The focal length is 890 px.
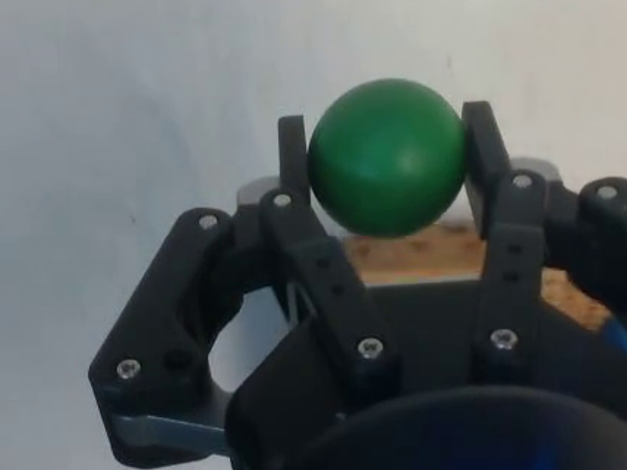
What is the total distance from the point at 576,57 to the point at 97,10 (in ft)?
0.68

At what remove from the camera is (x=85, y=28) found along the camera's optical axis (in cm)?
37.5

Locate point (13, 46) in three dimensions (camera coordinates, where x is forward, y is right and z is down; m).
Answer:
(0.378, -0.127, -0.080)

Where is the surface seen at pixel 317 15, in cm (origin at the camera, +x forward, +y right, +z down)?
(37.8, 0.1, -9.2)

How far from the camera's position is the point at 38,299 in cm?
46.2

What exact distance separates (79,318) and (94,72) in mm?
146

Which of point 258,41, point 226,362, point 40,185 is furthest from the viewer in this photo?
point 226,362

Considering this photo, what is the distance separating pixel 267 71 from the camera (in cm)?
39.2

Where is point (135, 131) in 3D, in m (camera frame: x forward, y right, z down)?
(0.406, -0.081, -0.047)

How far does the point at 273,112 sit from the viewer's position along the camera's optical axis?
0.40 m

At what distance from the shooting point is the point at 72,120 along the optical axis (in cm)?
40.1

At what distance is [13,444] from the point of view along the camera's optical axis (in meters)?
0.53

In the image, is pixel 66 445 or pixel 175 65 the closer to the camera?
pixel 175 65

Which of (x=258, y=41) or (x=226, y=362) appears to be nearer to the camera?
(x=258, y=41)

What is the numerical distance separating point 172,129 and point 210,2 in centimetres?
6.3

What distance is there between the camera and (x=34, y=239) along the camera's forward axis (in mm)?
439

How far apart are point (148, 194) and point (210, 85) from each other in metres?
0.07

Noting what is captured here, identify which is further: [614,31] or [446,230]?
[446,230]

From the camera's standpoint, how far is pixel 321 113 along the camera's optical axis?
1.331 ft

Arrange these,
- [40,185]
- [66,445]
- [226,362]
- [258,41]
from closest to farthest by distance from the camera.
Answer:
1. [258,41]
2. [40,185]
3. [226,362]
4. [66,445]

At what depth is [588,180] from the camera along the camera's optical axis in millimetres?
438

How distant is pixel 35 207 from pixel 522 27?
0.781 ft

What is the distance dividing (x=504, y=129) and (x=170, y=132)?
15.3cm
